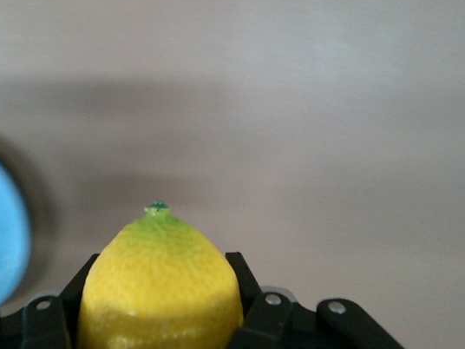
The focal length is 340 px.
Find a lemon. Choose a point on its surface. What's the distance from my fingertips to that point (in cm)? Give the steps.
Where the fingertips would meet: at (167, 264), depth ≈ 16.4 cm
Lemon: at (161, 288), depth ≈ 10.0 cm
Forward = object depth − fingertip depth = 10.0 − 16.4 = -6.4 cm
Right of the fingertips ≈ 0.3 cm
Down from the fingertips ≈ -1.6 cm
Straight-line distance = √(forward² + right² + down²) = √((-6.4)² + 0.3² + (-1.6)²) = 6.6 cm
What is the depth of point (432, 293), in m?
0.322
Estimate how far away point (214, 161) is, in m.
0.306
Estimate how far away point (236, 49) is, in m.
0.286
